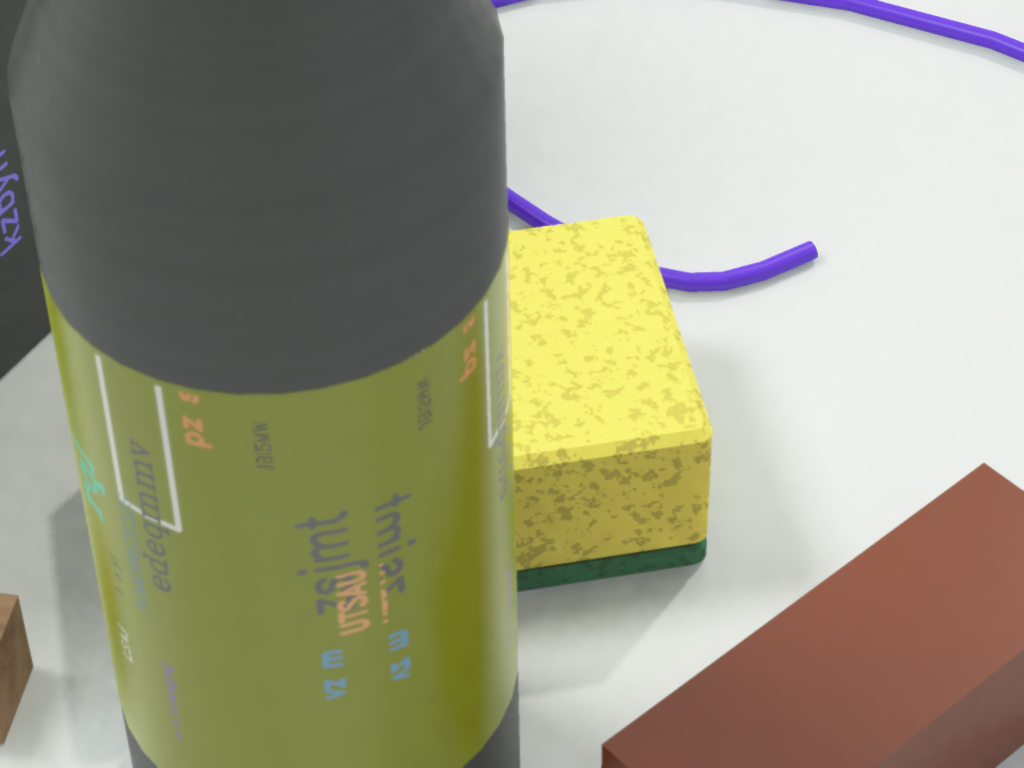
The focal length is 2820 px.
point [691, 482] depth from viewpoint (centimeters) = 58.3
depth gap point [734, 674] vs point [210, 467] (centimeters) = 9.3
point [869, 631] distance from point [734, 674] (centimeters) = 2.9
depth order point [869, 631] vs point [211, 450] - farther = point [869, 631]
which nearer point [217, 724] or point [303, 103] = point [303, 103]
